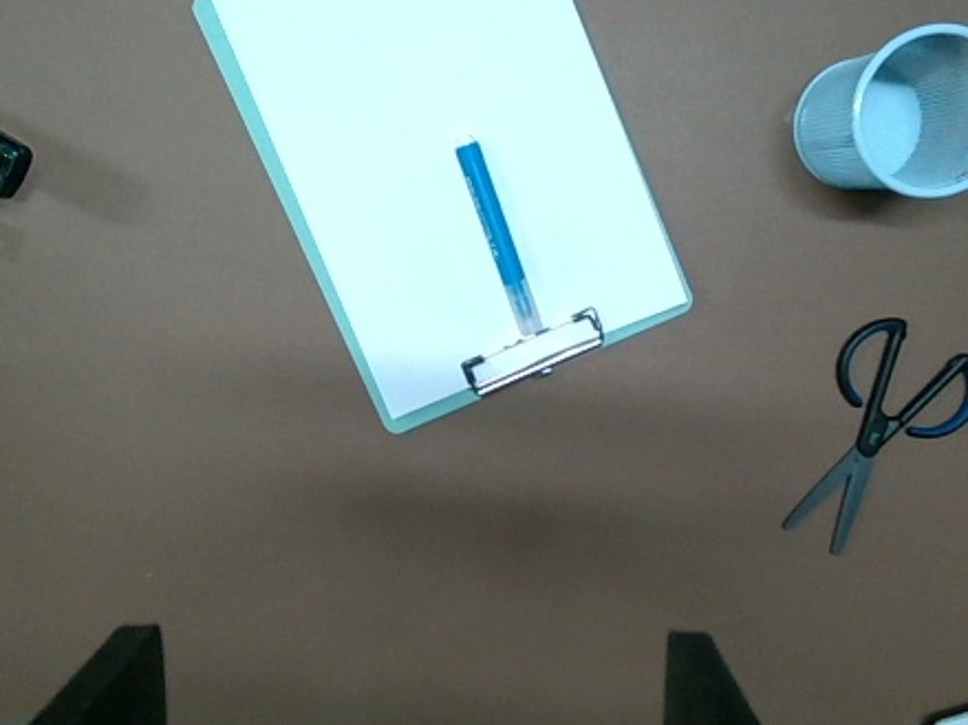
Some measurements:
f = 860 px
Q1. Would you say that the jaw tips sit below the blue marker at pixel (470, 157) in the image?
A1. Yes.

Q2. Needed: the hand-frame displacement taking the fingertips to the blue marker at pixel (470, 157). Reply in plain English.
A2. 0.9 cm right, 13.2 cm up and 39.4 cm forward from the fingertips.

